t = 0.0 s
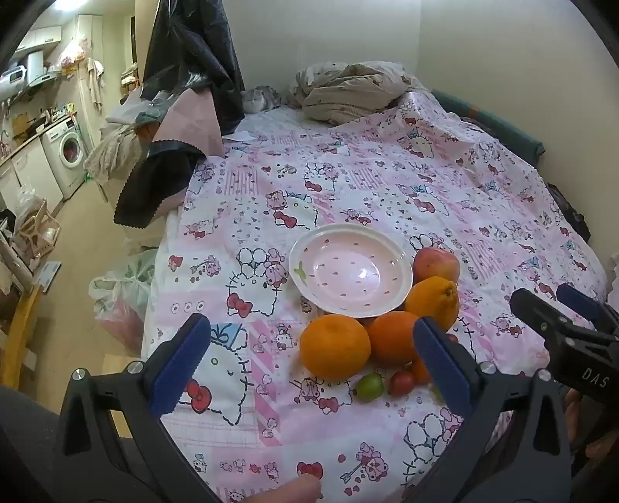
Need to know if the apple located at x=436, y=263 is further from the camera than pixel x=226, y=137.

no

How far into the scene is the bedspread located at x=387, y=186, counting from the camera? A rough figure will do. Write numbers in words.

five hundred seventy-seven millimetres

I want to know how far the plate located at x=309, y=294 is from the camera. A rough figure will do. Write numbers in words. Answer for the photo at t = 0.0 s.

three hundred twenty-six millimetres

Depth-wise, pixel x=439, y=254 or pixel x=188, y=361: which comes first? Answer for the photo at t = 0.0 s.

pixel x=188, y=361

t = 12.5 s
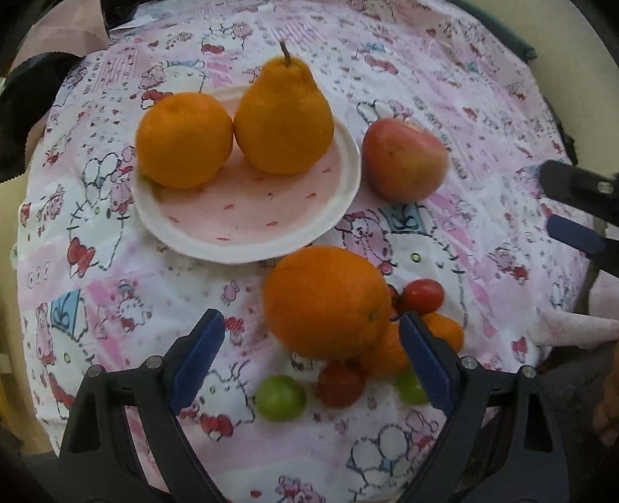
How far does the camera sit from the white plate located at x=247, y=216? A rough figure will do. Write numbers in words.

one hundred eighty-six millimetres

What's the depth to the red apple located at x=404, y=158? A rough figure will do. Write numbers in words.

one hundred sixty-six millimetres

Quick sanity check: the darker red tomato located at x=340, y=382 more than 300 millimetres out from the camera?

no

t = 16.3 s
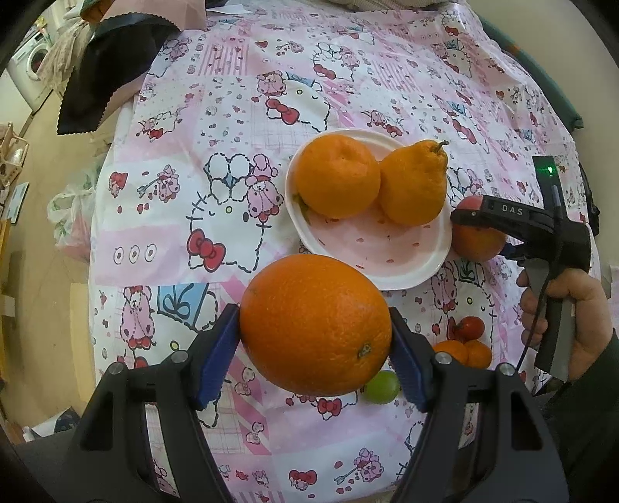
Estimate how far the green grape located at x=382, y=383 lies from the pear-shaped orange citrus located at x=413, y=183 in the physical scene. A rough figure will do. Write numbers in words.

one hundred eighty-five millimetres

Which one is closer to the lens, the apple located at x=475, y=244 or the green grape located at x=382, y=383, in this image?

the green grape

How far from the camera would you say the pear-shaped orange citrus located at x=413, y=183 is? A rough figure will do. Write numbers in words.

two hundred one millimetres

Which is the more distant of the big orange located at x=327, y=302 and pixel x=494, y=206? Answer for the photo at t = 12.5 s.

pixel x=494, y=206

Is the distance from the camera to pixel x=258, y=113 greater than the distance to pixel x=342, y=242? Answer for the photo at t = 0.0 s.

yes

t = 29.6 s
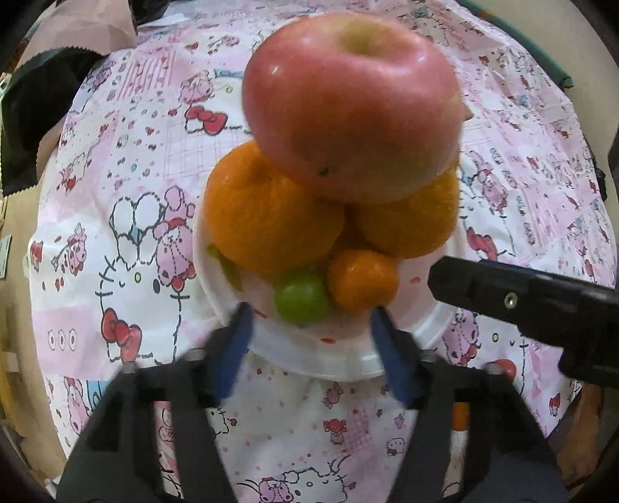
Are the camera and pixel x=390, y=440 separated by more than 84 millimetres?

yes

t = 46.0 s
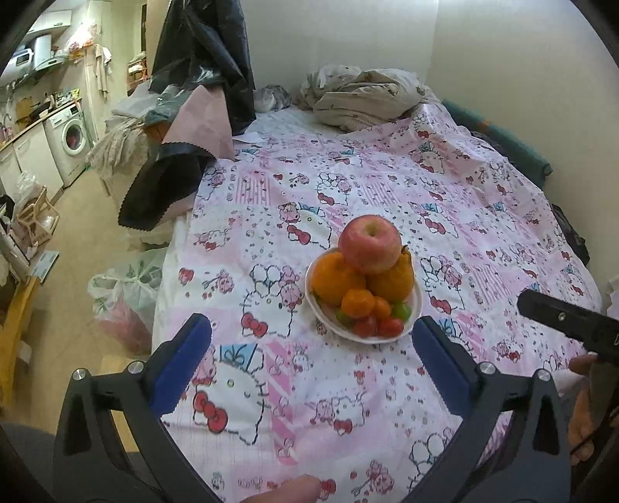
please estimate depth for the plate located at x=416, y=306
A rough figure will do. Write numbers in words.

three hundred fifty-five millimetres

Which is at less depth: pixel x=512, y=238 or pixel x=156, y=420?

pixel x=156, y=420

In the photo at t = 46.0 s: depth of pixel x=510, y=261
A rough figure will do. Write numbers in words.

four hundred fifty millimetres

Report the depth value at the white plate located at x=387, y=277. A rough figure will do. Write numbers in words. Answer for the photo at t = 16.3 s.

two hundred eighteen millimetres

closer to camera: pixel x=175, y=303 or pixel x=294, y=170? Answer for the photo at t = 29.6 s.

pixel x=294, y=170

